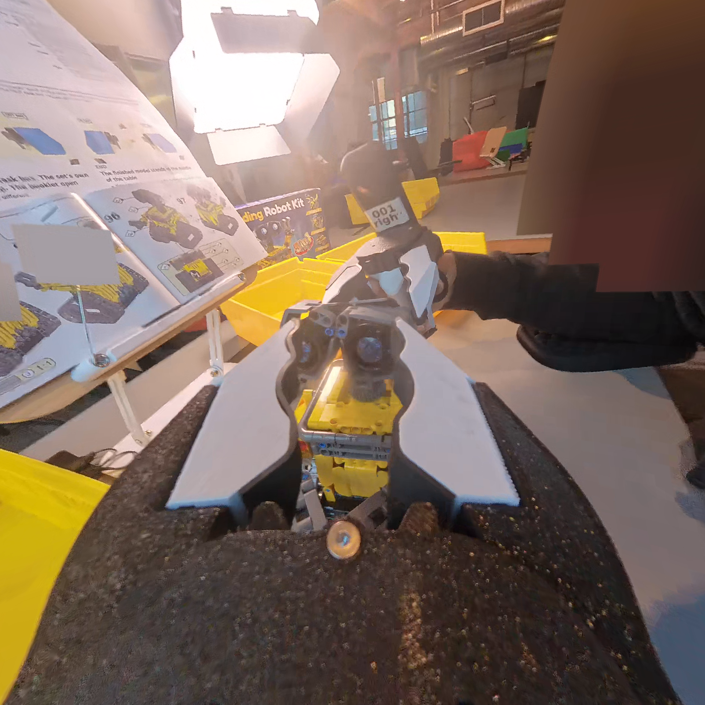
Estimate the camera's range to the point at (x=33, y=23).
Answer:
12.9 inches
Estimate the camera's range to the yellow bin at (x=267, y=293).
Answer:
25.6 inches
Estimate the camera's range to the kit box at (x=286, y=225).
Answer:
27.7 inches
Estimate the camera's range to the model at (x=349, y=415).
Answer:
6.6 inches
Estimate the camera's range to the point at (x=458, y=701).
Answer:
1.4 inches
